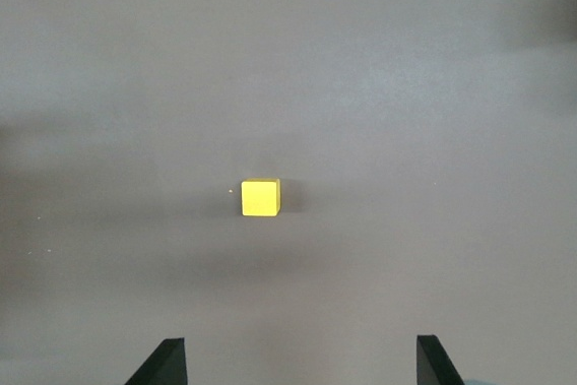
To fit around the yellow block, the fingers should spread 5.3 centimetres.
